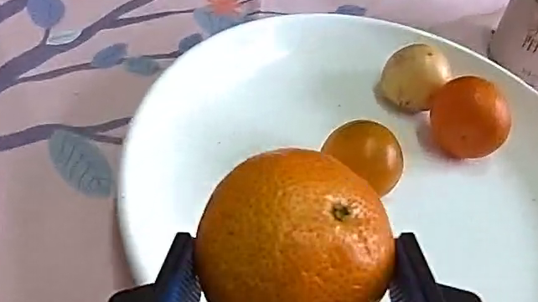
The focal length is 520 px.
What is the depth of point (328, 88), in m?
0.30
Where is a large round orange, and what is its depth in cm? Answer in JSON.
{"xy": [293, 247], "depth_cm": 9.9}
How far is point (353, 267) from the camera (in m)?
0.10
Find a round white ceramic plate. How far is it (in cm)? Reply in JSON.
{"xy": [526, 227], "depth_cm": 25.5}
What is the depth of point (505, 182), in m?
0.28
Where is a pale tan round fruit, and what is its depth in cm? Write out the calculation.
Location: (415, 73)
Endpoints: (392, 104), (435, 48)
Apparent span = sqrt((435 - 392)**2 + (104 - 48)**2) = 71 px
Physical span ~ 4.1 cm
Depth = focal length * physical span / apparent span = 520 * 4.1 / 71 = 30.0 cm
